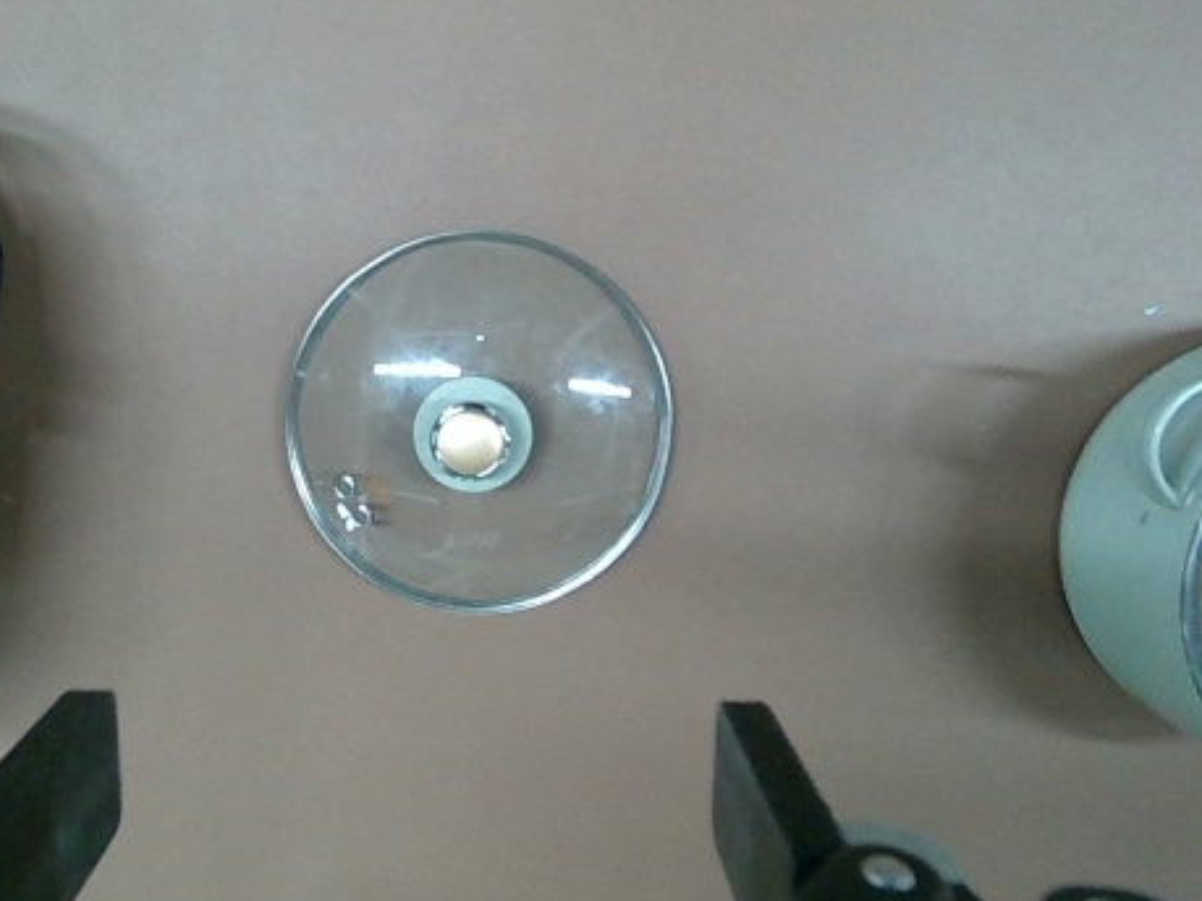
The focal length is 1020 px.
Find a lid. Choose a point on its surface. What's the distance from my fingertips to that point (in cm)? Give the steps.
Where the fingertips would meet: at (418, 756), depth: about 16.4 cm
Lid: at (483, 394), depth: about 58.9 cm
Forward = object depth - fingertip depth = 58.9 - 16.4 = 42.5 cm
Right of the fingertips: about 1.1 cm
Down from the fingertips: about -5.0 cm
Distance = sqrt(forward^2 + right^2 + down^2) = sqrt(42.5^2 + 1.1^2 + (-5.0)^2) = 42.8 cm
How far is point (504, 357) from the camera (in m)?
0.634
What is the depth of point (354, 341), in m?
0.637
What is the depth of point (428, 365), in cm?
63.6
